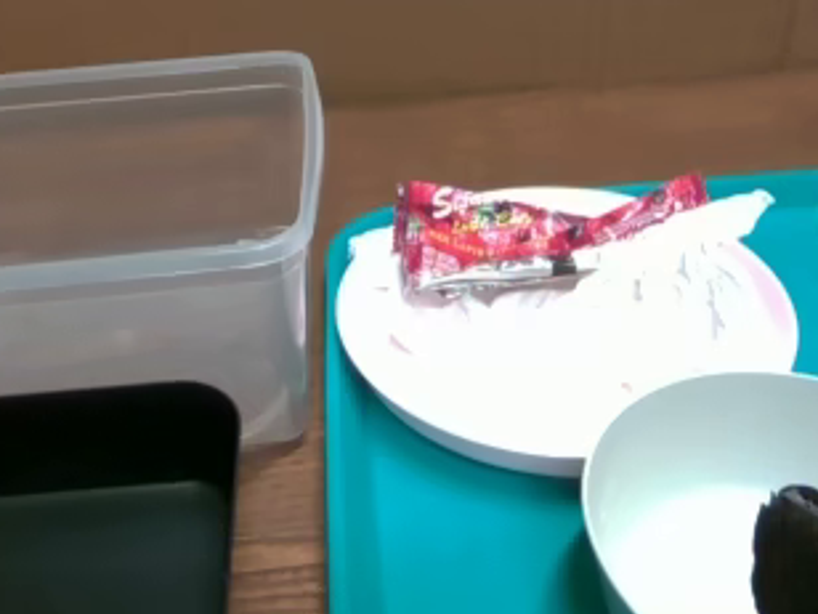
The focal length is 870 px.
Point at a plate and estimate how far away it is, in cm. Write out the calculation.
Position in the image: (519, 397)
Endpoints: (347, 349), (793, 363)
Span in the image = √((793 − 347)² + (363 − 349)²) = 446 px
True span ≈ 16.6 cm
Depth = focal length × true span / span in the image = 870 × 16.6 / 446 = 32.4 cm
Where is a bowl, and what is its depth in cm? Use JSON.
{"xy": [726, 437], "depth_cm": 27.6}
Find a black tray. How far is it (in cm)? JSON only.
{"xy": [75, 479], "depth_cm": 31.4}
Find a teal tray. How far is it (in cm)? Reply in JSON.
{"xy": [466, 602], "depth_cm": 26.8}
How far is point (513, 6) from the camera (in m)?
0.591
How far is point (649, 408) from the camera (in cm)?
26.9
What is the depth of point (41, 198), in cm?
46.1
